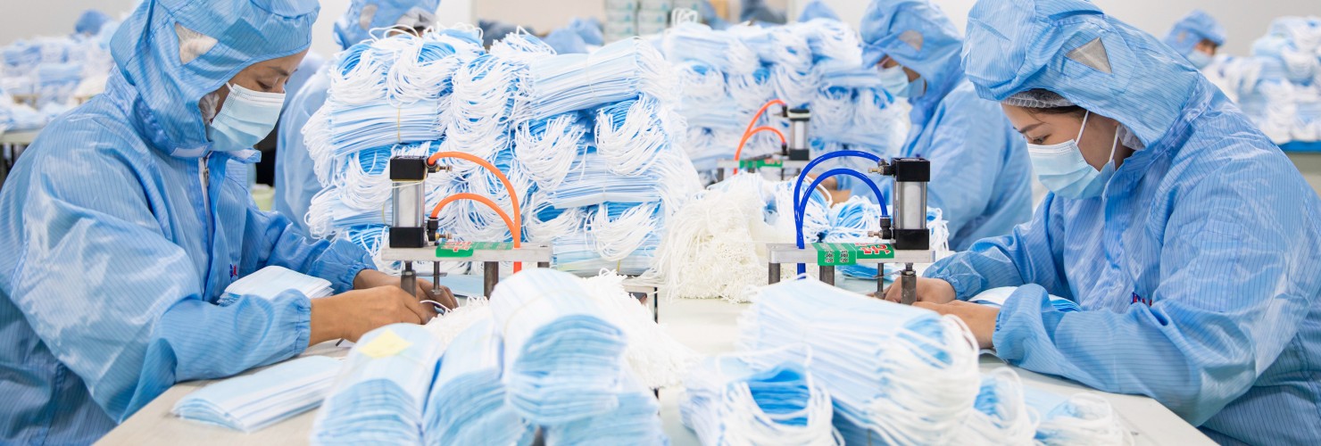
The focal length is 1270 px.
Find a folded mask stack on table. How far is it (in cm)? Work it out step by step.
Pixel: (261, 395)
Opposite edges: (176, 415), (337, 374)
Span in pixels = √((337 - 176)² + (415 - 374)²) = 166 px
Real span ≈ 18.7 cm
Depth = focal length × real span / span in pixels = 1270 × 18.7 / 166 = 143.1 cm
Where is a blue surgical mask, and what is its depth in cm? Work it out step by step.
Pixel: (1070, 168)
Opposite edges: (1028, 154), (1112, 176)
Span in pixels = √((1112 - 1028)² + (176 - 154)²) = 87 px
Real span ≈ 11.9 cm
Depth = focal length × real span / span in pixels = 1270 × 11.9 / 87 = 173.7 cm
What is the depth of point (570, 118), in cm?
209.2
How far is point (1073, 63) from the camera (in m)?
1.628
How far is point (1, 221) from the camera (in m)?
1.612
